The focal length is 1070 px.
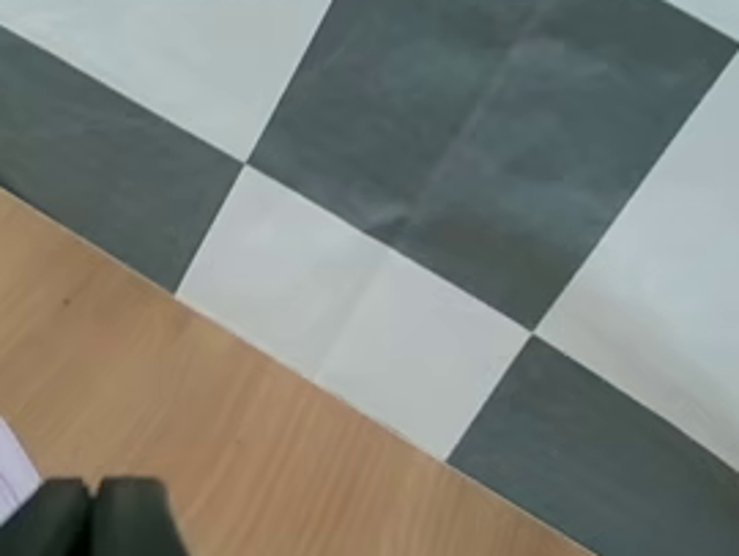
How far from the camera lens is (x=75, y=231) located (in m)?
0.524

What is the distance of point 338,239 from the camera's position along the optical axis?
505 mm

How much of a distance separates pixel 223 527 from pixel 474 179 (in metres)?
0.186

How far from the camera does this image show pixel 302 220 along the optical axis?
505mm

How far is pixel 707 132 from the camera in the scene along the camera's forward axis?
444 millimetres

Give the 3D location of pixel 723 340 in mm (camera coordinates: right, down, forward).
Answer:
(147, 26, 471)

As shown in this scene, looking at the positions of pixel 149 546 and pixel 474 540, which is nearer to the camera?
pixel 149 546

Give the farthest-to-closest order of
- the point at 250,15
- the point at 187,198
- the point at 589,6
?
the point at 187,198 > the point at 250,15 > the point at 589,6

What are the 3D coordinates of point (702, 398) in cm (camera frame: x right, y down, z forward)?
(14.1, 5.2, 48.4)

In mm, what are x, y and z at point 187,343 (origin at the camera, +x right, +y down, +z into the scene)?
(-88, 32, 506)

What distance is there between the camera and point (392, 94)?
0.477 m

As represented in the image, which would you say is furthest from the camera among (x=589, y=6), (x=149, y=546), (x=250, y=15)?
(x=250, y=15)

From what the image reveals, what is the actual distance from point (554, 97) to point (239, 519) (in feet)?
0.727

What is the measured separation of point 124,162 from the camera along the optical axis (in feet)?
1.668

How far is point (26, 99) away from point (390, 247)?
19.3 centimetres

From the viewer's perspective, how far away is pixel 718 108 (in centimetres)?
43.9

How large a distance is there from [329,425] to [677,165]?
7.65 inches

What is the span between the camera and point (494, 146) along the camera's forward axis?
474 mm

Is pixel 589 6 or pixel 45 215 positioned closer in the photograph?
pixel 589 6

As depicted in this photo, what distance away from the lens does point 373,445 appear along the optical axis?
516mm

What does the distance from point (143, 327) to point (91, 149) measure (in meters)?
0.092

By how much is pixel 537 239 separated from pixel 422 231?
0.169 feet
